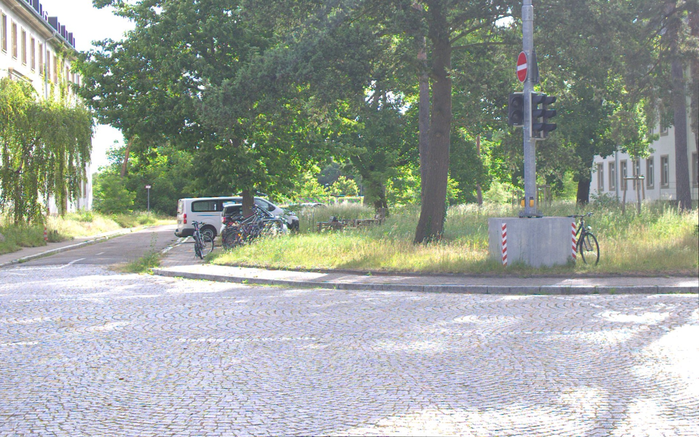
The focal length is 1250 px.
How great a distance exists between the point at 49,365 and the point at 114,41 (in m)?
33.0

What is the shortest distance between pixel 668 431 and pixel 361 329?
6.70m

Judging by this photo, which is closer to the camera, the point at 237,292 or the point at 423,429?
the point at 423,429

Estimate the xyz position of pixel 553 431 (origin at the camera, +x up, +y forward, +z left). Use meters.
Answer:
(-1.44, 8.35, -1.38)

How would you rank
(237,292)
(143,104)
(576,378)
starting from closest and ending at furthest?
(576,378)
(237,292)
(143,104)

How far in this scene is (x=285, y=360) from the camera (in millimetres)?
12104

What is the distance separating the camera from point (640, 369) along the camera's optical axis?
11230 millimetres

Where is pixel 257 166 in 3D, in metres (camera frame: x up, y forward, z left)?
(1.63, 42.66, 3.06)

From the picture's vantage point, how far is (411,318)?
15.9m

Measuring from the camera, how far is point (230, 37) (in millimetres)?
41187

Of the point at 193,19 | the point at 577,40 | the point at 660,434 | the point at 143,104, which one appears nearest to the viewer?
the point at 660,434

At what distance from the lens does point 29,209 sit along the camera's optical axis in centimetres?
5232

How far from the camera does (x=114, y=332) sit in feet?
48.3

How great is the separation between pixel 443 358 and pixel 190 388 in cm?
283

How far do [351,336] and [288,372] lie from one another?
2.89 metres

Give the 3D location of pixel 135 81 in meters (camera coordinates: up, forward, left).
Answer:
(4.58, 43.22, 7.33)

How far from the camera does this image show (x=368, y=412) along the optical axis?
9.09m

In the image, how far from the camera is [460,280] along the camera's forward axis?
76.1ft

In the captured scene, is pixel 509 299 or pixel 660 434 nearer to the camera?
pixel 660 434

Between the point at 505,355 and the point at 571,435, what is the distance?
409cm

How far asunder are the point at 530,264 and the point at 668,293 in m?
3.35

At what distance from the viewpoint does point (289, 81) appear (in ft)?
93.6

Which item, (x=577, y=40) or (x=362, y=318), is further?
(x=577, y=40)
